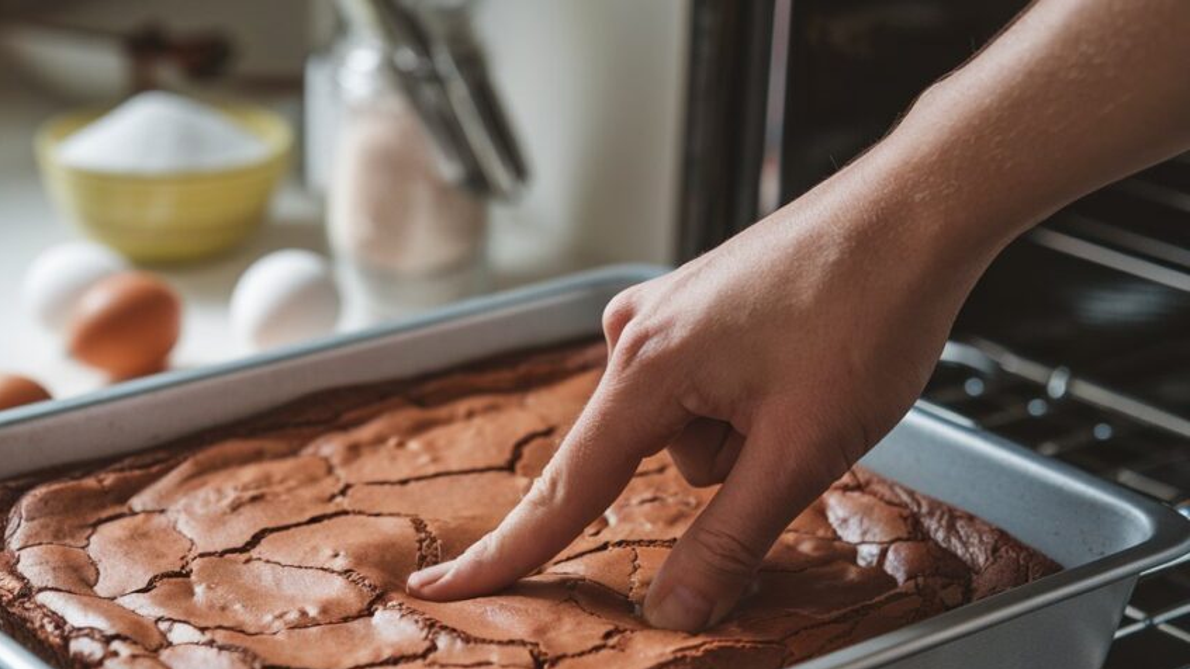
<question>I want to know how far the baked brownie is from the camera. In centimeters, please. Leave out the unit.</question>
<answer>76.2</answer>
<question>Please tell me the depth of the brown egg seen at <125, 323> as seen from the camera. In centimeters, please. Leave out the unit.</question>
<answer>107.1</answer>
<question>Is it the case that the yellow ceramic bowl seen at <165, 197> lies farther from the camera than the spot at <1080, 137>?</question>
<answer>Yep</answer>
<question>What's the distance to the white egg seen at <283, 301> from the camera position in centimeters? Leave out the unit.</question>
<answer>109.9</answer>
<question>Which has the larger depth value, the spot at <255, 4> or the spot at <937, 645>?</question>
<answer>spot at <255, 4></answer>
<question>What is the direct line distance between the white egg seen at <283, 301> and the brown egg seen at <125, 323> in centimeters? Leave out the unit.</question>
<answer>7.0</answer>
